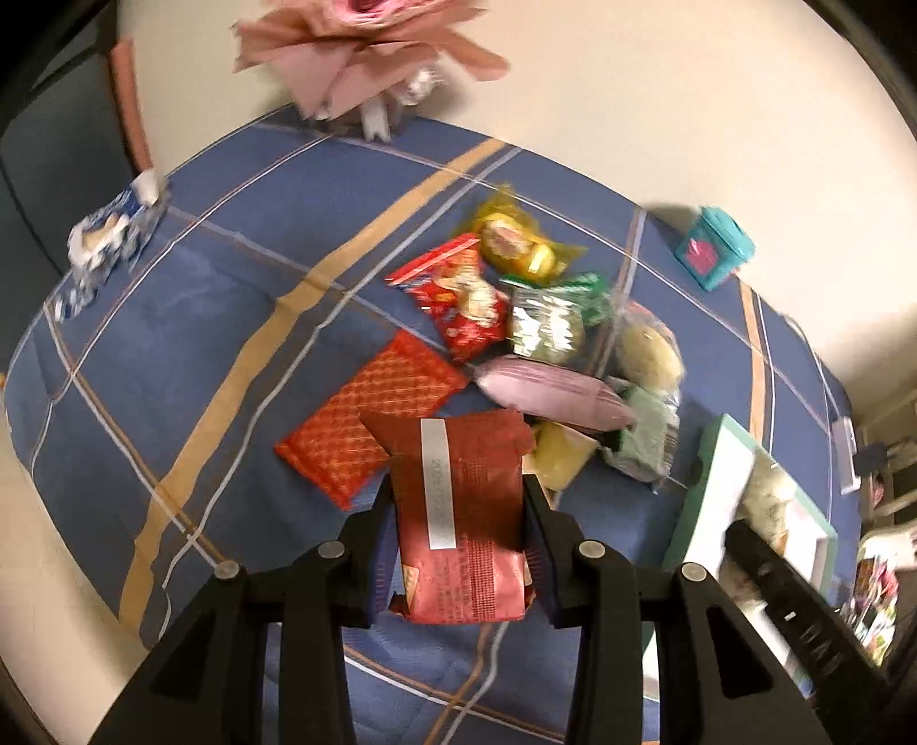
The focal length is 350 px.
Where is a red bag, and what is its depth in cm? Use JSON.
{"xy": [459, 298], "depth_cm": 23.3}
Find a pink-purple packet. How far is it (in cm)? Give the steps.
Location: (556, 396)
Edges: (546, 421), (562, 367)
Size in the image = √((562 - 546)² + (421 - 367)²) = 56 px
Actual size ≈ 3.3 cm
Distance from the camera = focal length × actual size / size in the image = 350 × 3.3 / 56 = 20.6 cm
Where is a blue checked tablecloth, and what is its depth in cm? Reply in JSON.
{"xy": [201, 321], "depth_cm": 22.6}
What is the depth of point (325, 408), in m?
0.209
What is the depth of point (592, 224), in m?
0.352
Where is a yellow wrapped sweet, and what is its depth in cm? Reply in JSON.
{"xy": [516, 241], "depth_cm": 25.7}
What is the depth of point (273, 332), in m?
0.233
